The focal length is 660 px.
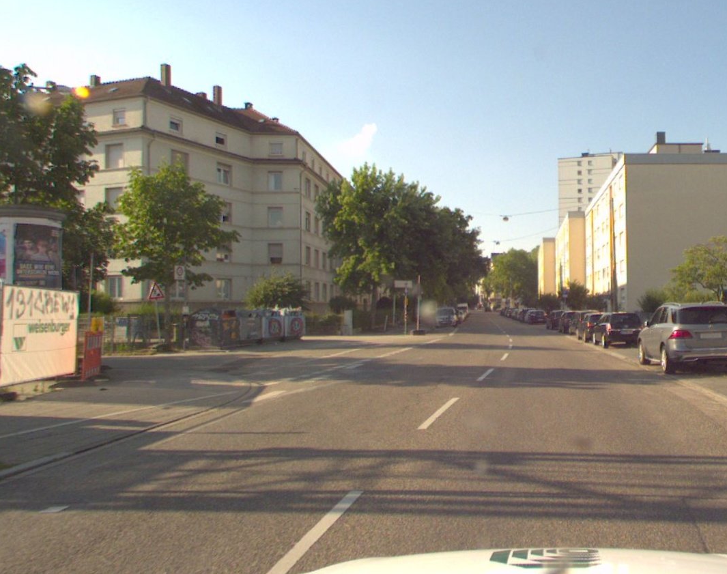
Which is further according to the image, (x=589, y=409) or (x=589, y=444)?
(x=589, y=409)

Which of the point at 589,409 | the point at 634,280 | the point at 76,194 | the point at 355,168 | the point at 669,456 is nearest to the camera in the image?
the point at 669,456

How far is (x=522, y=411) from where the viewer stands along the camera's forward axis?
9596 millimetres

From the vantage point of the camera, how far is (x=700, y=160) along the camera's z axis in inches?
2238

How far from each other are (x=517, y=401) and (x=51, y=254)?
536 inches

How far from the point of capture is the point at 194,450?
8243mm

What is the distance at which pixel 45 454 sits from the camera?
8.59 m

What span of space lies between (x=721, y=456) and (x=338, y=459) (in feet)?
12.9

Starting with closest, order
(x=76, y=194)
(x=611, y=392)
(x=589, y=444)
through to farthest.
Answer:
(x=589, y=444), (x=611, y=392), (x=76, y=194)

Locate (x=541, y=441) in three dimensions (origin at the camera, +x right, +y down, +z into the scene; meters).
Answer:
(2.06, 1.76, 7.34)

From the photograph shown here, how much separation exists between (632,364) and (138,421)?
44.6ft

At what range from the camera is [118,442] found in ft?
29.8

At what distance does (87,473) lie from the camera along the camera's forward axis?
741cm

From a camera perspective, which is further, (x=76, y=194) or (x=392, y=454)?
(x=76, y=194)

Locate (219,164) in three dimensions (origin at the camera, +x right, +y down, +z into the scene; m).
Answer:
(-10.27, -9.39, 56.46)

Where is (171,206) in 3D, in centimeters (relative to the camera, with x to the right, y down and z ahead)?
(-741, -329, 3065)

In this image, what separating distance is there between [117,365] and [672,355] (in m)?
17.7

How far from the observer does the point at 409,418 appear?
31.0 feet

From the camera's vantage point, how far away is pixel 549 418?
888cm

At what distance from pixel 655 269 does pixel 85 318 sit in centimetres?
5191

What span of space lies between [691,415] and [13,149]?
1824 cm

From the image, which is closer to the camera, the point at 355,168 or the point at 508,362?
the point at 508,362

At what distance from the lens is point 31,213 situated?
19.1 m
